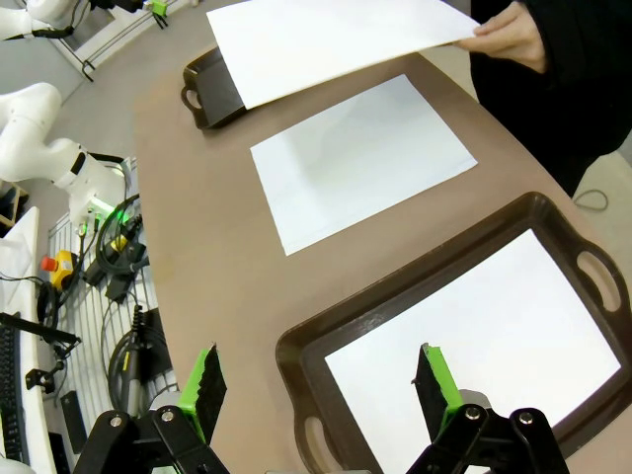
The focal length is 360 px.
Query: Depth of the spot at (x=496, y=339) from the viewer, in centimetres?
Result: 35.7 cm.
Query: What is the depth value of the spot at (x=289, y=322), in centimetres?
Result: 44.5 cm.
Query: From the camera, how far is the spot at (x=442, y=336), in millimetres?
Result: 378 mm.
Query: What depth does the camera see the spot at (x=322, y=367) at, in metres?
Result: 0.404 m.
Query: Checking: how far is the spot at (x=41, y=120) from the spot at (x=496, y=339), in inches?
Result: 36.6 in.
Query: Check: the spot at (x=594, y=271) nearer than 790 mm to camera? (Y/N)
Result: Y.
